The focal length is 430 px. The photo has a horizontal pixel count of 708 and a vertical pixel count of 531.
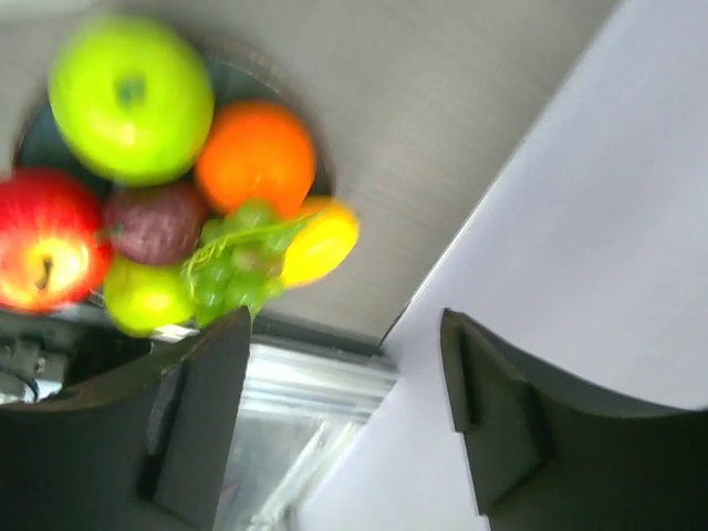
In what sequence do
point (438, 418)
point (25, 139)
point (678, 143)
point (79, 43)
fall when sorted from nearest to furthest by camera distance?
point (79, 43) → point (25, 139) → point (678, 143) → point (438, 418)

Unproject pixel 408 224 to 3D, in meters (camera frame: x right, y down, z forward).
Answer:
(0.051, -0.039, 0.415)

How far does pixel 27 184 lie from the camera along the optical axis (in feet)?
0.75

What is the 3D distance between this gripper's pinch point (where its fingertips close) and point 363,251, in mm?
267

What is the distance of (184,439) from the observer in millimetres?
86

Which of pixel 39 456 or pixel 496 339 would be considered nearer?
pixel 39 456

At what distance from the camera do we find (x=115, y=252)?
257mm

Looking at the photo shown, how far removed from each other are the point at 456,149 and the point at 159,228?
26.1 centimetres

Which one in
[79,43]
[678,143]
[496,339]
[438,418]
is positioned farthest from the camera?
[438,418]

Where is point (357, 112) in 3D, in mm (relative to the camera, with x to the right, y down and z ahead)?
(2, -119, 338)

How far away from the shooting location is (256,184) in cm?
26.6

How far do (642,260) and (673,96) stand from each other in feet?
0.46

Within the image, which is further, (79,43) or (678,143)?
(678,143)

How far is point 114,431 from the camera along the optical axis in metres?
0.06

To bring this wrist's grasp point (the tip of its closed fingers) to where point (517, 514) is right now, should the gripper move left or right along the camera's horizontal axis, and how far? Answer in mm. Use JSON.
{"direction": "right", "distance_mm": 34}

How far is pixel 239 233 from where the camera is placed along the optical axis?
241 mm

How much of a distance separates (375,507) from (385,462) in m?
0.05

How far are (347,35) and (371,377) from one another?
37.0 cm

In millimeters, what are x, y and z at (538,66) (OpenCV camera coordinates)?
(156, -170, 367)

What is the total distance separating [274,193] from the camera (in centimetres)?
27.2

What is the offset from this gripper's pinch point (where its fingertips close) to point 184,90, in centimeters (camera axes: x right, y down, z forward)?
(-8.5, -10.8, 7.2)

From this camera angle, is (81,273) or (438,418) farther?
(438,418)

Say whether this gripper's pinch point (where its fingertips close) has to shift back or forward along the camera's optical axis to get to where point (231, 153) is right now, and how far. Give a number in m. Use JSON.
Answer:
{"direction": "forward", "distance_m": 0.108}

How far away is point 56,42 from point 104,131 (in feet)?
0.32

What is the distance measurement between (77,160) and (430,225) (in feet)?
0.96

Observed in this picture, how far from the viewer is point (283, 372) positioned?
1.531 ft

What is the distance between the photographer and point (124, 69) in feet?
0.66
